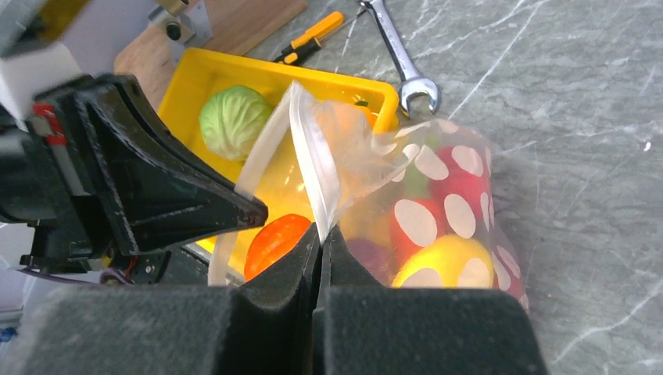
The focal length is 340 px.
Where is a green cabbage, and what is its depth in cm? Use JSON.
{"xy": [235, 112], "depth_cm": 41.5}
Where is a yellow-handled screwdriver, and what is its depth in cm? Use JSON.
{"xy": [305, 46], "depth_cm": 47.2}
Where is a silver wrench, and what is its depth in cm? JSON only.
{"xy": [417, 86], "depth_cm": 38.9}
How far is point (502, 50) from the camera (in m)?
0.361
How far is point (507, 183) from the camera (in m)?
0.331
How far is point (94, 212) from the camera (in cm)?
19.0
